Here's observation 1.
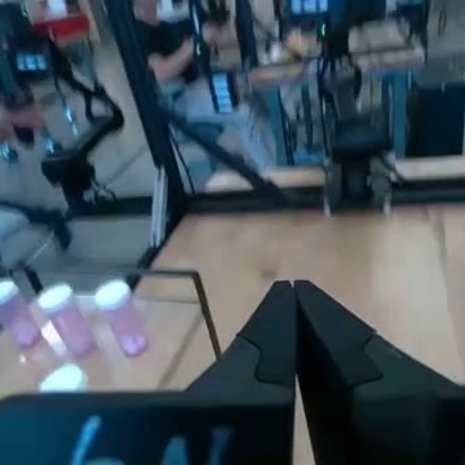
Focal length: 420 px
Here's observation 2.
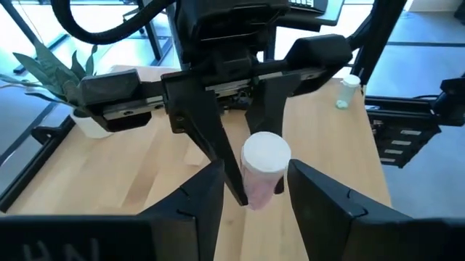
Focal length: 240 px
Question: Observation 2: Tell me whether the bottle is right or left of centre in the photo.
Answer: Right

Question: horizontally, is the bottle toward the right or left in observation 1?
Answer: Left

